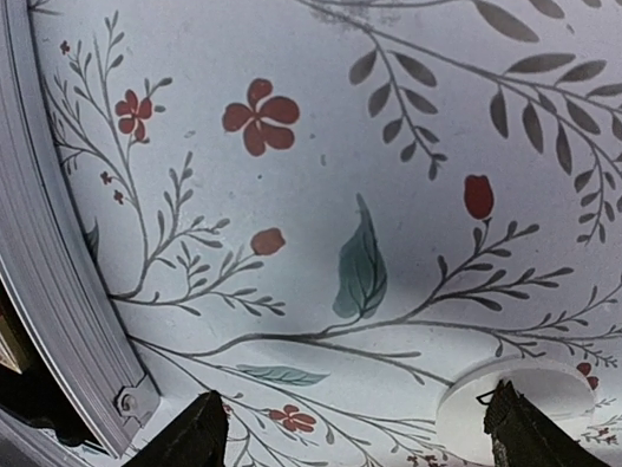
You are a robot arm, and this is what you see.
Looking through the camera, the small white round disc near (550, 391) is about 0.09 m away.
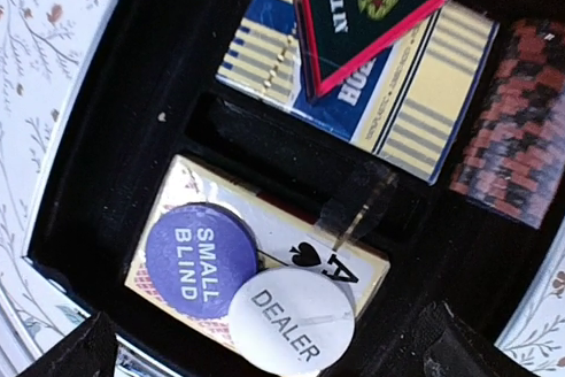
Looking through the camera, the gold-and-blue card box near (376, 76) is about 0.13 m away.
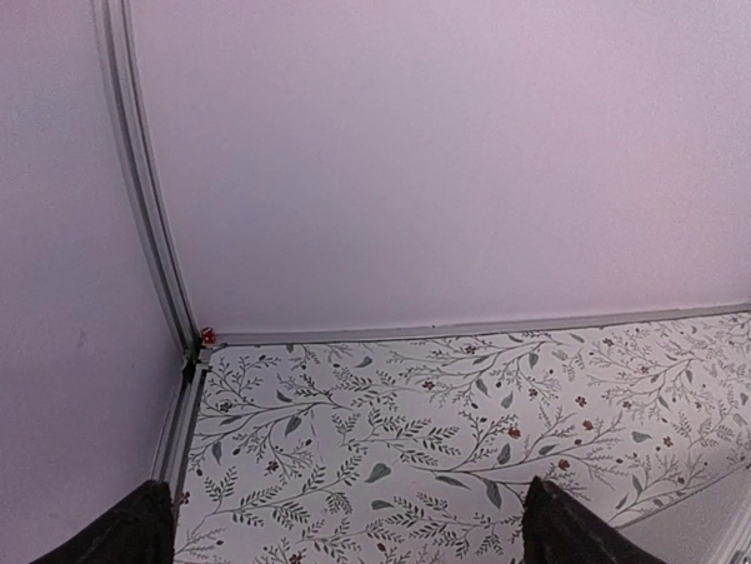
Looking through the camera, the flowered table cloth near (451, 427) is about 0.48 m away.
